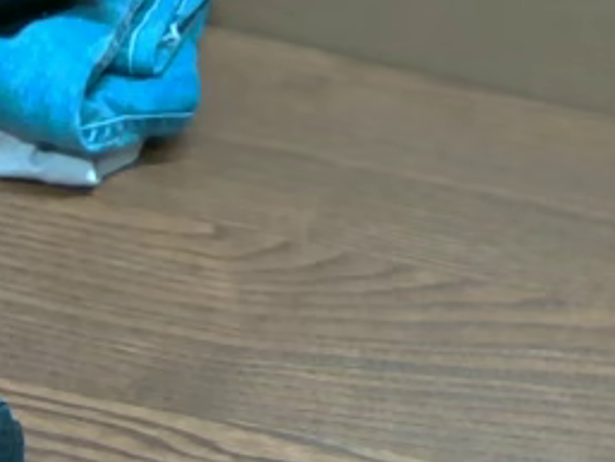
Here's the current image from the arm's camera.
* **extra depth of pixel (601, 73) over pixel (139, 154):** 12.8 centimeters
* **extra depth of pixel (553, 235) over pixel (577, 357):** 8.2 centimeters
* **pixel (5, 187) distance from viewpoint:** 40.6 centimeters
* **range to pixel (309, 209):** 42.9 centimeters
